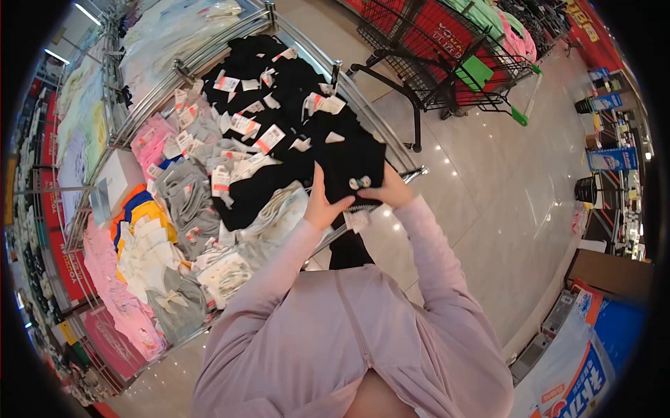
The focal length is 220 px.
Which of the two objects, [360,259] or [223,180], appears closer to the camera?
[223,180]

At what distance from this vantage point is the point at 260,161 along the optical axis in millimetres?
534

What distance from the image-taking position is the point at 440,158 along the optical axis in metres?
1.44

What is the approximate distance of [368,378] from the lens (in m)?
0.18

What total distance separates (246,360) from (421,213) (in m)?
0.36

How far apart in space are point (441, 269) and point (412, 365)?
194 mm

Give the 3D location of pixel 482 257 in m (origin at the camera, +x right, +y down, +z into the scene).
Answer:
(1.291, 0.409, 1.511)

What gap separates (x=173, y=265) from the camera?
516 mm

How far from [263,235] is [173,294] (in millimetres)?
413

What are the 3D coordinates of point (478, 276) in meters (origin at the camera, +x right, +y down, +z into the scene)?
(1.294, 0.596, 1.540)

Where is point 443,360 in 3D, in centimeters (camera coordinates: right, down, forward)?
(13.5, 18.6, 19.1)

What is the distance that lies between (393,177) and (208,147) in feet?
1.70

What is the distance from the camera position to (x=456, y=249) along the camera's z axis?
1480 millimetres

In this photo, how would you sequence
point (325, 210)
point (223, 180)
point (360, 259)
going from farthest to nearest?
point (360, 259) > point (223, 180) > point (325, 210)

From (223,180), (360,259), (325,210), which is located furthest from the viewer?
(360,259)

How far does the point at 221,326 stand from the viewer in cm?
28.6

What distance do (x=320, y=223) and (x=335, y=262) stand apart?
43.8 centimetres

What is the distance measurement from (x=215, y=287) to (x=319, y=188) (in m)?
0.43

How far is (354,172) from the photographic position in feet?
1.91

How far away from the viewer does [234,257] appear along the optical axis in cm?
50.7

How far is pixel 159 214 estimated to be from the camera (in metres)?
0.53
